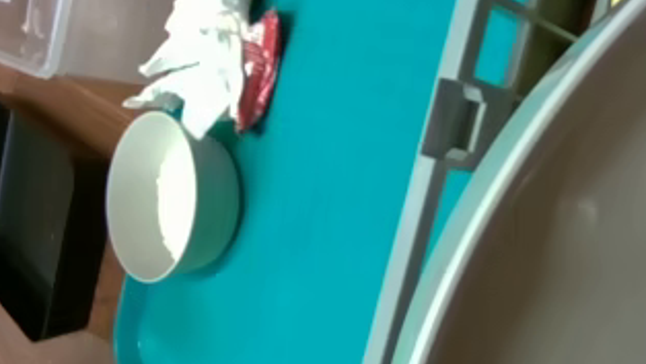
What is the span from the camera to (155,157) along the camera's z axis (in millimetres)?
527

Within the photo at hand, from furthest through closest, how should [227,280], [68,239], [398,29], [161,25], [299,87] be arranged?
[68,239] → [161,25] → [227,280] → [299,87] → [398,29]

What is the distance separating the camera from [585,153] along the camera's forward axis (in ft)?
0.347

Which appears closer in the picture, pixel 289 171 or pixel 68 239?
pixel 289 171

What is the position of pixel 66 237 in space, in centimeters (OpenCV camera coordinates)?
(-22.1, 4.9, 59.5)

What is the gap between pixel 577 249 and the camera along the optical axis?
0.110 metres

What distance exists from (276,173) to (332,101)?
0.216 ft

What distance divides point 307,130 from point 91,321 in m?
0.329

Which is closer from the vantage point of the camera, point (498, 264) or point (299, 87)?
point (498, 264)

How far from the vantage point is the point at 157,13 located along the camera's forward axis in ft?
1.773

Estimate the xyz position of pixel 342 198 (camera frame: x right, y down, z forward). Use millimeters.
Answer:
(13, 11, 417)

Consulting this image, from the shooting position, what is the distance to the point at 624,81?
0.103 meters

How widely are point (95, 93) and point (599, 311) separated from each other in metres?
0.609

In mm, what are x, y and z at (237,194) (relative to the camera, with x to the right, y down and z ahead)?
(-58, 9, 474)

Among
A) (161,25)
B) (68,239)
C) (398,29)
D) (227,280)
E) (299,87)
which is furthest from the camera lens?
(68,239)

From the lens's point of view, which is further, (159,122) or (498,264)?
(159,122)

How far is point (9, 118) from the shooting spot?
782mm

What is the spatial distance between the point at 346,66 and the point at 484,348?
0.331 meters

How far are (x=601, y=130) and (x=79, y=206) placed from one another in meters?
0.553

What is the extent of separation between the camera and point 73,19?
489 millimetres

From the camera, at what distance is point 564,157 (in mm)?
104

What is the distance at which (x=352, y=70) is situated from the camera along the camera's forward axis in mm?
418

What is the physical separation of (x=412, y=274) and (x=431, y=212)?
2.5 cm
